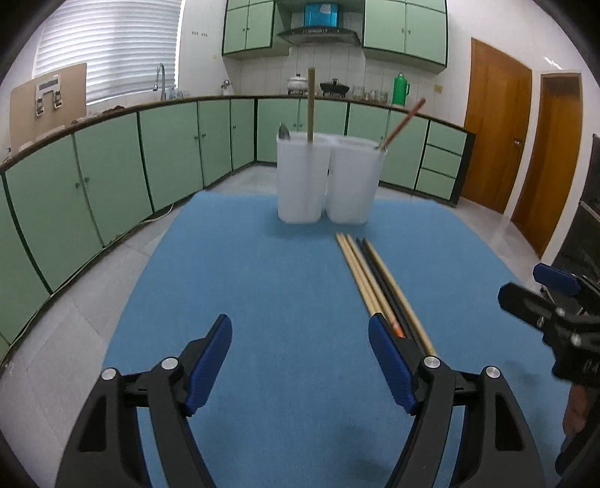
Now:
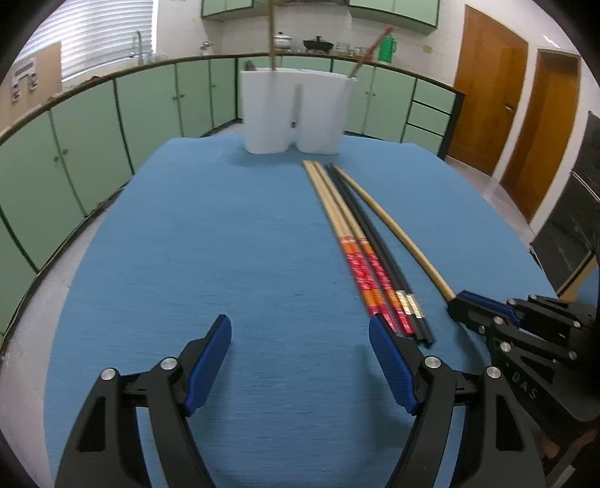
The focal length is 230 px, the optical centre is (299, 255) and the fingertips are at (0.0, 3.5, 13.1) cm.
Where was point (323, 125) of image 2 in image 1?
[354, 197]
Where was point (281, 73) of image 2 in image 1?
[316, 147]
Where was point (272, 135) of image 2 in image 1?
[305, 206]
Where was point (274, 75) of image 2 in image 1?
[310, 148]
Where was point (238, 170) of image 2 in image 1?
[274, 241]
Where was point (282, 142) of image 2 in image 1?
[314, 213]
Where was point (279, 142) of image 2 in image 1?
[312, 213]
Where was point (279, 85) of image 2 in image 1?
[314, 158]
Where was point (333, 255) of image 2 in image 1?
[362, 326]
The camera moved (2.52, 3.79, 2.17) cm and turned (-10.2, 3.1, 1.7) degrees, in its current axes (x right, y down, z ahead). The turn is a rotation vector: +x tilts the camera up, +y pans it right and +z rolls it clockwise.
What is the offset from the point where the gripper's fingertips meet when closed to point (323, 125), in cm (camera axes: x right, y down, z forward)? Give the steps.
Match in image 1: (354, 197)
Lens distortion: too large to triangulate
Depth: about 27.4 cm
Right of the camera: about 3.2 cm
Down from the camera: about -17.6 cm
From the fingertips = (right, down, depth) - fingertips = (3.2, -17.6, 27.4) - (0.0, 3.5, 13.1) = (3.2, -21.1, 14.3) cm
Would closing now pinch that exact spot? no
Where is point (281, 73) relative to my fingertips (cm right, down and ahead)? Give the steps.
Match in image 1: (316, 147)
Lens distortion: too large to triangulate
Depth: about 20.7 cm
Right of the camera: about -2.2 cm
Down from the camera: about -21.3 cm
From the fingertips = (right, down, depth) - fingertips = (-2.2, -21.3, 20.7) - (0.0, 3.5, 13.1) = (-2.2, -24.8, 7.6) cm
Would closing now pinch that exact spot? no
